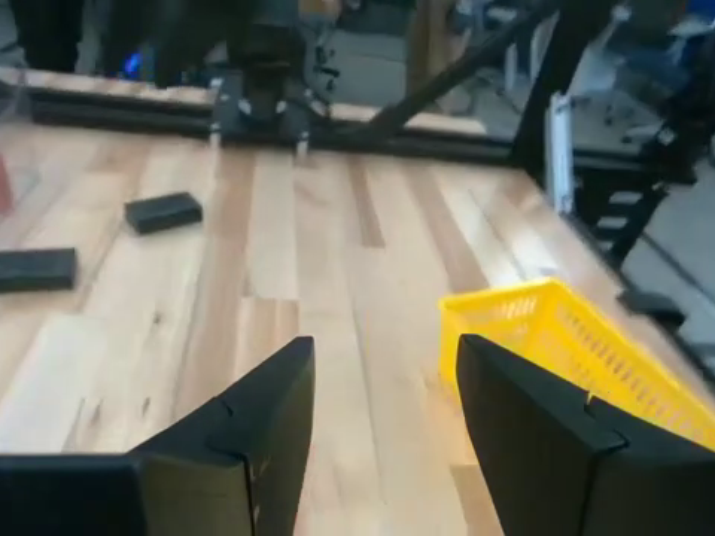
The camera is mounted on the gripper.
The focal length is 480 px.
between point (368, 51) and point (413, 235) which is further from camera point (368, 51)
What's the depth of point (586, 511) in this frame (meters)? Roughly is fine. 0.06
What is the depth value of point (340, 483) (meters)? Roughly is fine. 0.27
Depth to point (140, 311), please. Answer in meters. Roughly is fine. 0.35
